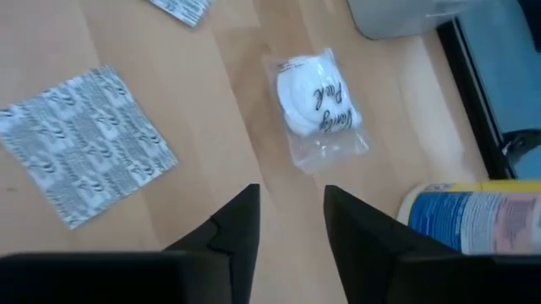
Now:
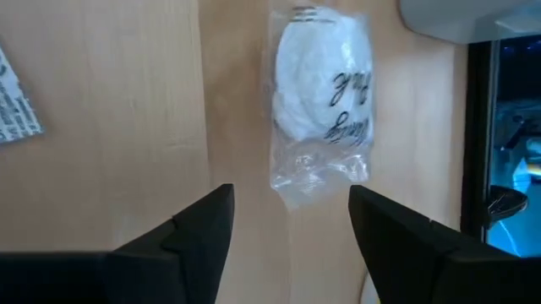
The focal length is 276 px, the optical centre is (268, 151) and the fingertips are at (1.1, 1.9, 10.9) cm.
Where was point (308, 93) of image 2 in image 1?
[301, 107]
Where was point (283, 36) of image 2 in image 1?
[278, 82]
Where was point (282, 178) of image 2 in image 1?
[300, 158]
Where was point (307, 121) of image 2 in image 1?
[306, 123]
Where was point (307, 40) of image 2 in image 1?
[291, 79]
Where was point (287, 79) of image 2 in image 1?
[288, 103]
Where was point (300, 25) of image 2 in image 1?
[285, 73]
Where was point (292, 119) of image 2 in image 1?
[297, 124]
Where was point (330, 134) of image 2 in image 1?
[321, 126]
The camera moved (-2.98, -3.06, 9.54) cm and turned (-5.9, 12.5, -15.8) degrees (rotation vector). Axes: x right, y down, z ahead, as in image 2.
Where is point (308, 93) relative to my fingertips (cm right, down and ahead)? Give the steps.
Match in image 1: (301, 107)
Lens distortion: small
With the camera's turn undone = (301, 107) rotated by (5.9, -12.5, 15.8) degrees = (256, 81)
Disparity in x = 256 - 308 = -52 px
Pixels from centre = 256 - 268 = -12 px
Depth = (focal length × move right - pixels from centre × move ahead) / disparity = (276 × (-2.98) - (-12) × 9.54) / (-52) = (-822.48 - (-114.48)) / (-52) = -708 / (-52) = 13.6 cm
Right of the camera = (x - centre x) × depth / focal length = (308 - 268) × 13.6 / 276 = 2.0 cm
Down from the camera = (y - centre y) × depth / focal length = (93 - 151) × 13.6 / 276 = -2.9 cm
Offset = (right, down, depth) - fingertips = (2.0, -2.9, 13.6) - (1.1, 1.9, 10.9) = (0.9, -4.8, 2.7) cm
Between the fingers? no
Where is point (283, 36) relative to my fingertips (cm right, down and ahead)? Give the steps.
Match in image 1: (278, 82)
Lens distortion: small
With the camera's turn undone = (278, 82) rotated by (5.9, -12.5, 15.8) degrees = (241, 48)
Disparity in x = 241 - 283 = -42 px
Pixels from centre = 241 - 268 = -27 px
Depth = (focal length × move right - pixels from centre × move ahead) / disparity = (276 × (-2.98) - (-27) × 9.54) / (-42) = (-822.48 - (-257.58)) / (-42) = -564.9 / (-42) = 13.4 cm
Right of the camera = (x - centre x) × depth / focal length = (283 - 268) × 13.4 / 276 = 0.7 cm
Down from the camera = (y - centre y) × depth / focal length = (36 - 151) × 13.4 / 276 = -5.6 cm
Offset = (right, down, depth) - fingertips = (0.7, -5.6, 13.4) - (1.1, 1.9, 10.9) = (-0.4, -7.5, 2.5) cm
Between the fingers? no
